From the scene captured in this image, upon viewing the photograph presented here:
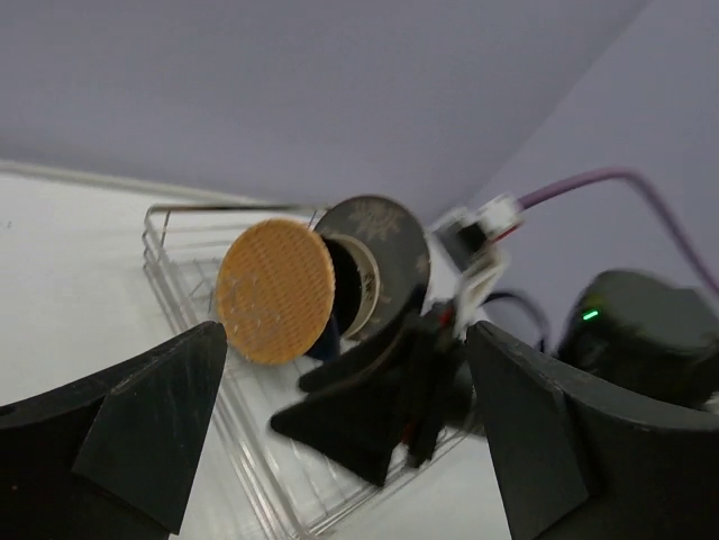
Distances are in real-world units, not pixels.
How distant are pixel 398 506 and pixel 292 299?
0.287 meters

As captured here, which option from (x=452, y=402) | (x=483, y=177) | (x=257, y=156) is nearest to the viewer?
(x=452, y=402)

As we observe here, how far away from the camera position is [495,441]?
11.8 centimetres

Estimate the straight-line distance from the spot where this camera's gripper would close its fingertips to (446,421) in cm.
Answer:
13.2

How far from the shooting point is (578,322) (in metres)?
0.217

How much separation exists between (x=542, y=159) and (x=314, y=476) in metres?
0.817

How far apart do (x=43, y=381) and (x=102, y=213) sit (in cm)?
26.6

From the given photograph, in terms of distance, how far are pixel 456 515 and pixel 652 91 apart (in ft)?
2.660

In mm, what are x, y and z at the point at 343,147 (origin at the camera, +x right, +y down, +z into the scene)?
(-36, -231, 792)

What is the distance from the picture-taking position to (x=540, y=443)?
88 millimetres

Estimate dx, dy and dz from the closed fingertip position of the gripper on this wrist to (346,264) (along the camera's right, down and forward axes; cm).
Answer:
(-1.6, -3.2, 43.9)

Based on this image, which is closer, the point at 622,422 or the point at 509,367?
the point at 622,422

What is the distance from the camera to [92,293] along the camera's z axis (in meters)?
0.519

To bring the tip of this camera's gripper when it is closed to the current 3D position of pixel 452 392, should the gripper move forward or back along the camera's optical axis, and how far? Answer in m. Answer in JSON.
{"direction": "forward", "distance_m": 0.095}

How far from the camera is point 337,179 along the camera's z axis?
2.808 ft

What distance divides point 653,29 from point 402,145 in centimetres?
50.6

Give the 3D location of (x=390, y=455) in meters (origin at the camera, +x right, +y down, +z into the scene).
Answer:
(0.016, 0.102, 0.250)

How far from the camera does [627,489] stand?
6.1cm

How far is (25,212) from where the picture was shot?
0.544m

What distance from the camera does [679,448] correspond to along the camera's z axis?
0.164 feet

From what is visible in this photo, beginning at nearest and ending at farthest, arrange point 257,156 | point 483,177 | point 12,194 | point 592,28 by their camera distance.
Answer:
point 12,194 < point 257,156 < point 592,28 < point 483,177

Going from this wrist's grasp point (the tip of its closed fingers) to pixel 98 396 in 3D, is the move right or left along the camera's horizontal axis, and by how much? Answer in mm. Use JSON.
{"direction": "left", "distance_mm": 43}

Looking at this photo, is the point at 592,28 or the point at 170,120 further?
the point at 592,28

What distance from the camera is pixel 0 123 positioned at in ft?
1.734

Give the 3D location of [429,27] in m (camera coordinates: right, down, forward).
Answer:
(0.102, -0.379, 0.664)

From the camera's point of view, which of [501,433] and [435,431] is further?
[435,431]

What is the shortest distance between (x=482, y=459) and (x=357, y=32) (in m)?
0.659
